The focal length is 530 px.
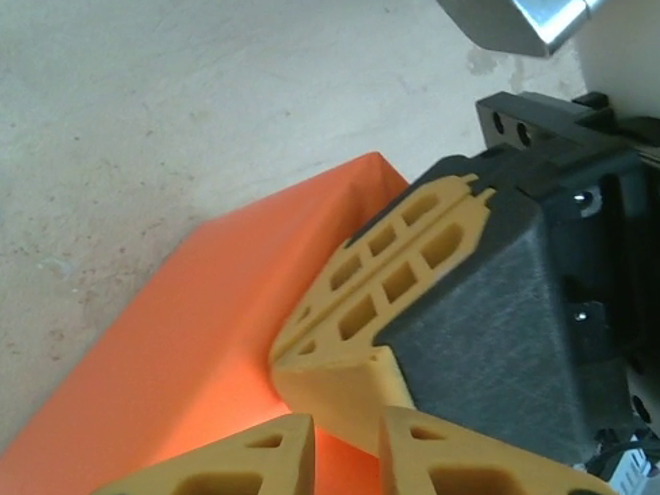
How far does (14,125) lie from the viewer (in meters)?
0.24

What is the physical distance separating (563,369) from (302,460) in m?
0.06

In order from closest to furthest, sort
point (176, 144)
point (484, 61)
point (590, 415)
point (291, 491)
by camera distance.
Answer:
point (291, 491) → point (590, 415) → point (176, 144) → point (484, 61)

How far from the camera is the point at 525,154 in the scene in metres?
0.11

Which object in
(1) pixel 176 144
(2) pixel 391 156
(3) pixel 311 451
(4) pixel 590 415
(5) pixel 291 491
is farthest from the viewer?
(2) pixel 391 156

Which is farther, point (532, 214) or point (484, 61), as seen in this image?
point (484, 61)

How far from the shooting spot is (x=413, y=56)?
15.30 inches

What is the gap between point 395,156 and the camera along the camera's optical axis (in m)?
0.37

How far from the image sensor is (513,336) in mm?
99

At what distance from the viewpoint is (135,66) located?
276 millimetres

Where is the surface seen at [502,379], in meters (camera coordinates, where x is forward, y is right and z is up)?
(0.102, 0.034, -0.026)

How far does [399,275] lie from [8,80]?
8.86 inches

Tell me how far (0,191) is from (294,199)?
14.9 cm

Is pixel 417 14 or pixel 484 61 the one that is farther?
pixel 484 61

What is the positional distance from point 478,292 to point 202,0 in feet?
0.90

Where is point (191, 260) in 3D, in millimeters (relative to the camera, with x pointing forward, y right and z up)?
(226, -59, -5)

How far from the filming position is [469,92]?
0.42m

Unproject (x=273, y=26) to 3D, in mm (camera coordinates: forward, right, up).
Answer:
(326, -35, 138)

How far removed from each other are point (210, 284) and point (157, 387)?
4.2 centimetres

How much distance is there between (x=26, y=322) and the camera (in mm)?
235

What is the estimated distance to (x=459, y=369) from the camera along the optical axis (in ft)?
0.33

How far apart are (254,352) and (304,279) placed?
2.4cm

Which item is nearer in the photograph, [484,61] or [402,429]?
[402,429]
